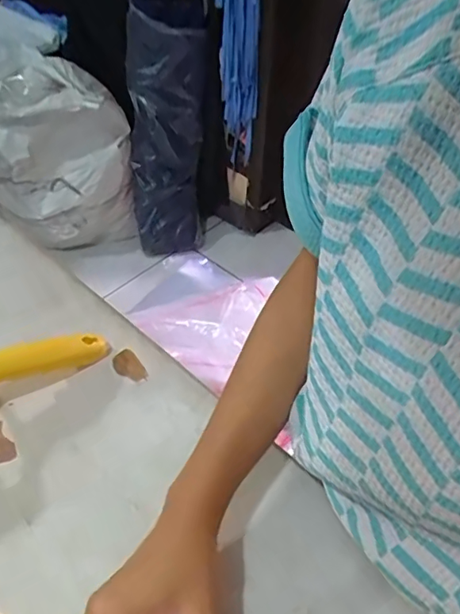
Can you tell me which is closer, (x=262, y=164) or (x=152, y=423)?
(x=152, y=423)

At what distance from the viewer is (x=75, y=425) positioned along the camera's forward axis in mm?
418

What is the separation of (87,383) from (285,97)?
4.540 ft

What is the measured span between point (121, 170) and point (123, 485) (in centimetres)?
139.3

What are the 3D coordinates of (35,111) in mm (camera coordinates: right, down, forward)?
(-586, -588, 1603)

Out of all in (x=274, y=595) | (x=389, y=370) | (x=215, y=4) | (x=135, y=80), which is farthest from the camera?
(x=135, y=80)

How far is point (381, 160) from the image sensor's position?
0.21m

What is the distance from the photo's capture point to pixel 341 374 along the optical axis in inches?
10.25

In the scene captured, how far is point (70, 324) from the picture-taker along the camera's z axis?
1.597 ft

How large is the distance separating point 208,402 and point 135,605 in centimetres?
17.3

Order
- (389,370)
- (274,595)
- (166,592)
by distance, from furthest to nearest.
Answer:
(274,595) → (166,592) → (389,370)

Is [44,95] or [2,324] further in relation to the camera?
[44,95]

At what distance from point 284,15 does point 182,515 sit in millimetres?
1449

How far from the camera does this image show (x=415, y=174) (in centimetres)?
20.8

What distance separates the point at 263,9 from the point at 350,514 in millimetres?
1371

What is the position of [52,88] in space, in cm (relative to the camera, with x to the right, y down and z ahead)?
(-50.3, -62.0, 151.4)

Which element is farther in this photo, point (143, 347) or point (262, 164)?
point (262, 164)

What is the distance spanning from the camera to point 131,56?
1.54m

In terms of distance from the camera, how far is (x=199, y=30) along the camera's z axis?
5.040 feet

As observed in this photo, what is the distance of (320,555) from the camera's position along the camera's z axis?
13.89 inches

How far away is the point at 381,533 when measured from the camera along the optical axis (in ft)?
0.93

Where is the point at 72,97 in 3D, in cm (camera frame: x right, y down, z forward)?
(-45.7, -60.8, 154.8)

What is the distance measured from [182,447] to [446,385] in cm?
24.6
